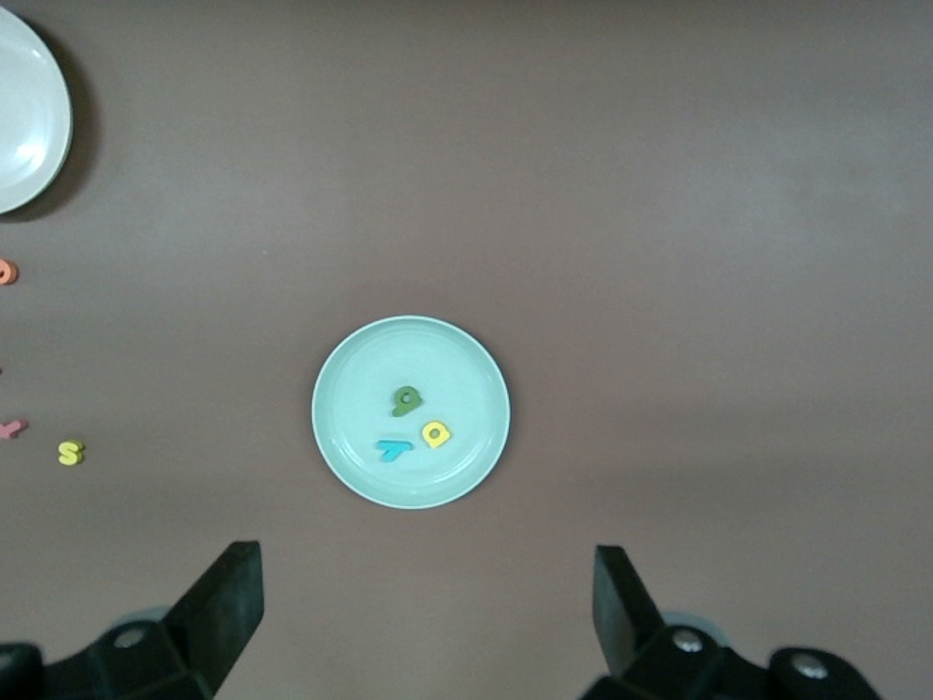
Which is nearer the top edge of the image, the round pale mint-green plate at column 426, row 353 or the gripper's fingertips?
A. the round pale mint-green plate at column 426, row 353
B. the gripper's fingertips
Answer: A
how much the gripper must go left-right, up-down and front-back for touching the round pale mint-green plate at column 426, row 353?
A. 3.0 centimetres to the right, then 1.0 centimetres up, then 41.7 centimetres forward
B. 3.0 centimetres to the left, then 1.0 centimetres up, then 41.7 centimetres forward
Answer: B
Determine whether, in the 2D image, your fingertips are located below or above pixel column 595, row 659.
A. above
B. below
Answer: A
